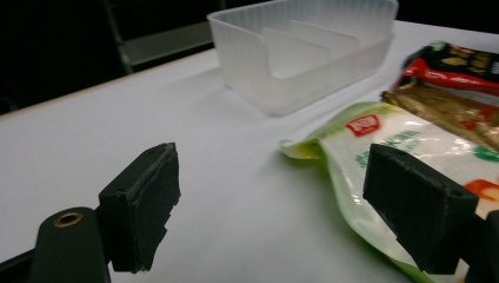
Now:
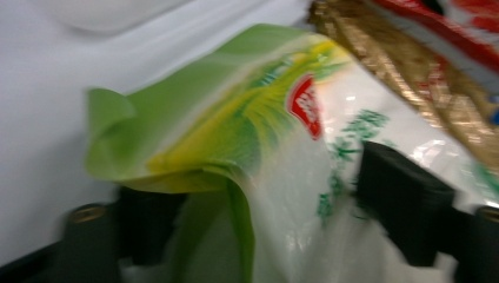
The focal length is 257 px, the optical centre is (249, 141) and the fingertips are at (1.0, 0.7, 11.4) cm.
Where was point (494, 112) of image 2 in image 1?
out of view
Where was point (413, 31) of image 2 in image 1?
[477, 97]
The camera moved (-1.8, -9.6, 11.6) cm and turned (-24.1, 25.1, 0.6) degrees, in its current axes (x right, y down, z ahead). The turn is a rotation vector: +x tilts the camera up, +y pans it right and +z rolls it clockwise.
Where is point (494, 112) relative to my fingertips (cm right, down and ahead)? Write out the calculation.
In image 1: out of view, so can't triangulate
Depth by eye ≈ 19.0 cm
Right of the camera ≈ 18.4 cm
Down from the camera ≈ -2.2 cm
Offset = (right, down, depth) - fingertips = (18.4, -2.2, 19.0) - (1.0, 0.7, 11.4) = (17.4, -2.9, 7.6) cm
Between the fingers? no
